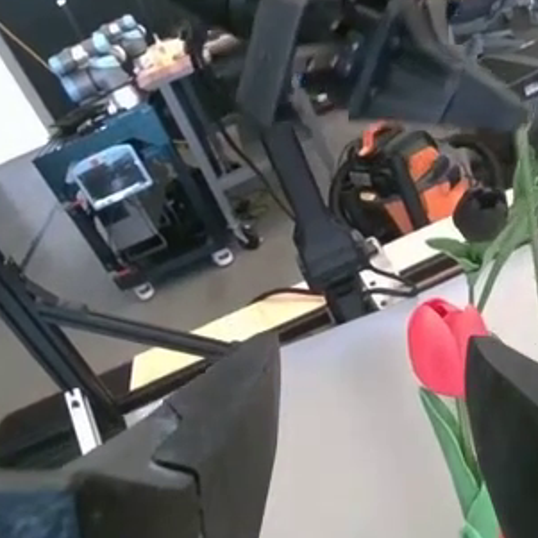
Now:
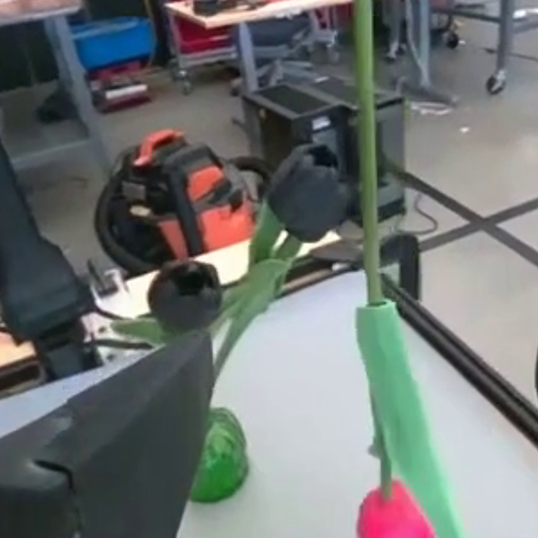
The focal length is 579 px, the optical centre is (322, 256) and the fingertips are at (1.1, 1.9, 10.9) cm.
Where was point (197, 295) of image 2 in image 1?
[494, 209]
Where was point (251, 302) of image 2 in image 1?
[510, 240]
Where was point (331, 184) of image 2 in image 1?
out of view
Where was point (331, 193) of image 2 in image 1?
out of view
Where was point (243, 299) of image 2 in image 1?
[505, 235]
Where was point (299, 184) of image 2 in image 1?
out of view
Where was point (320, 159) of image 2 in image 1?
out of view
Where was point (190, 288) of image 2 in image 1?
[488, 203]
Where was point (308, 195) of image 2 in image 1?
out of view
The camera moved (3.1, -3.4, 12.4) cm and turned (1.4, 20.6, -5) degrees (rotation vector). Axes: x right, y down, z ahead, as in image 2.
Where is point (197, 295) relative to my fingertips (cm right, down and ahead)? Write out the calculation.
In image 1: (494, 209)
Lens distortion: small
Corrected for the turn = (494, 209) rotated by (-1.4, -20.6, 5) degrees = (284, 231)
Parallax in x = 284 - 197 = 87 px
Pixels from centre = 284 - 322 = -38 px
Depth = (focal length * move right - pixels from centre * move ahead) / parallax = (579 * 3.1 - (-38) * 12.4) / 87 = (1794.9 - (-471.2)) / 87 = 2266.1 / 87 = 26.0 cm
Right of the camera = (x - centre x) * depth / focal length = (197 - 322) * 26.0 / 579 = -5.6 cm
Down from the camera = (y - centre y) * depth / focal length = (295 - 256) * 26.0 / 579 = 1.8 cm
From the fingertips = (right, down, depth) - fingertips = (-5.6, 1.8, 26.0) - (1.1, 1.9, 10.9) = (-6.7, -0.1, 15.1) cm
Is that point where the fingertips would close? no
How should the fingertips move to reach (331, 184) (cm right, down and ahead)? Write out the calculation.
In image 1: out of view, so can't triangulate
Estimated depth: about 30.4 cm
Right of the camera = (x - centre x) * depth / focal length = (331 - 322) * 30.4 / 579 = 0.5 cm
Down from the camera = (y - centre y) * depth / focal length = (184 - 256) * 30.4 / 579 = -3.8 cm
From the fingertips = (right, down, depth) - fingertips = (0.5, -3.8, 30.4) - (1.1, 1.9, 10.9) = (-0.6, -5.7, 19.5) cm
Is that point where the fingertips would close? no
